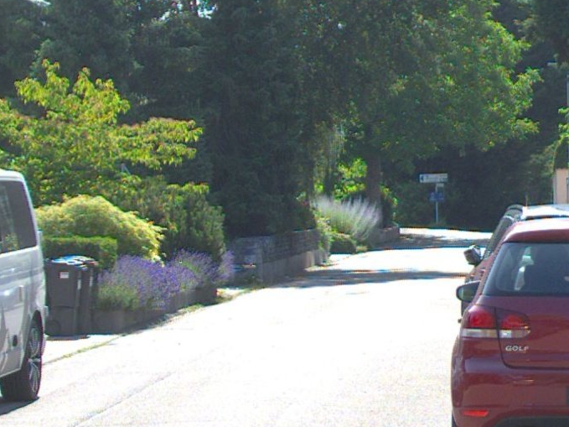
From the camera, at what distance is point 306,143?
6213 centimetres

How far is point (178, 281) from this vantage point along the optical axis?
38238 millimetres

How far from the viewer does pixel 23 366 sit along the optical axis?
2247cm

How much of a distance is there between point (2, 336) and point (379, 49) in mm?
46365

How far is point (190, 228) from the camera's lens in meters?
46.6

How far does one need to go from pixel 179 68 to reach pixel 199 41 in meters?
1.20

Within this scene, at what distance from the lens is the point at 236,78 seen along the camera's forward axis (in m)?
62.2

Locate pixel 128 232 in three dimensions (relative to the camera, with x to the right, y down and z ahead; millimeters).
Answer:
(-2020, 254, 37484)

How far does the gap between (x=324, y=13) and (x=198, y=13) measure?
3.32 meters

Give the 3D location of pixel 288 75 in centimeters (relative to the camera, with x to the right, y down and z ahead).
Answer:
(9, -295, 6204)

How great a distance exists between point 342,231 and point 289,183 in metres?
13.6

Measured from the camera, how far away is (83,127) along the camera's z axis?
4786 cm

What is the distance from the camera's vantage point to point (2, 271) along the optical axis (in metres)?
21.7

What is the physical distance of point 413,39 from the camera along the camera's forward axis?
223 feet

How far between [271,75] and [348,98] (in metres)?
5.50

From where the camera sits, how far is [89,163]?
48.0 m

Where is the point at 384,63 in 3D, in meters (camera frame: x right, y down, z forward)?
(2.34, -3.49, 67.37)
